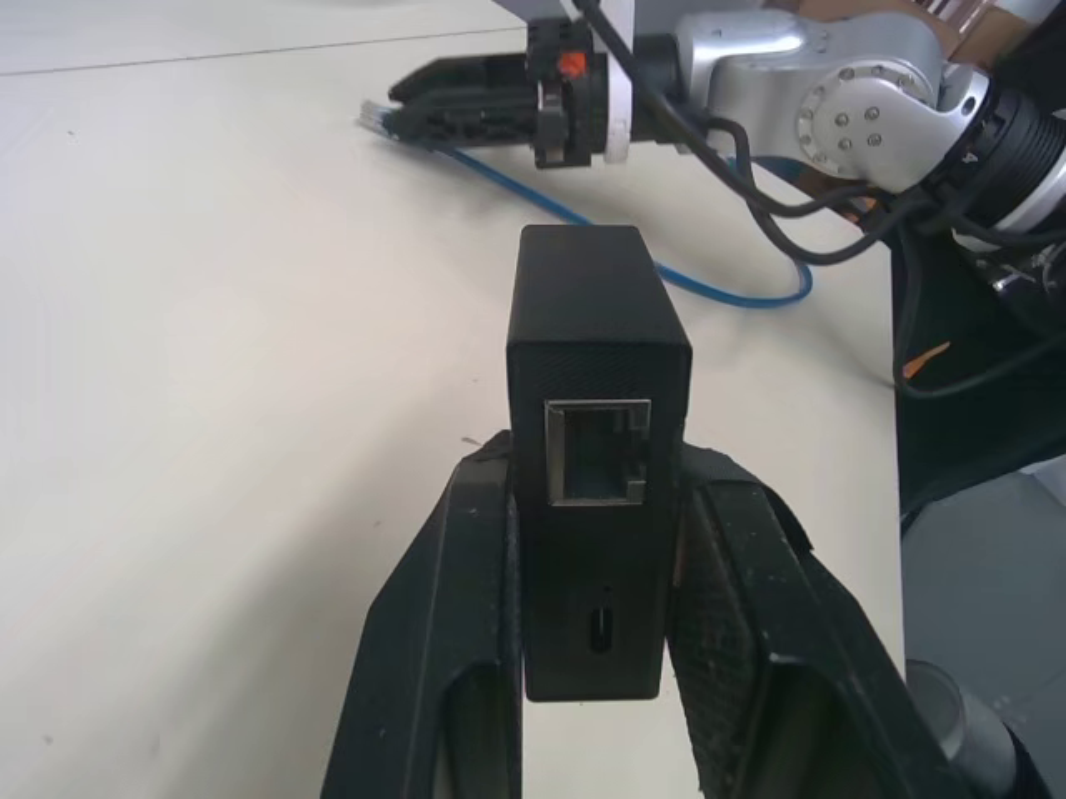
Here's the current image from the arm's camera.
**Question:** Looking at this picture, how long is the small black box in m? Round it.
**Answer:** 0.07

**Question:** What's the minimum gripper opening that fits around the small black box in m? Round it.
**Answer:** 0.02

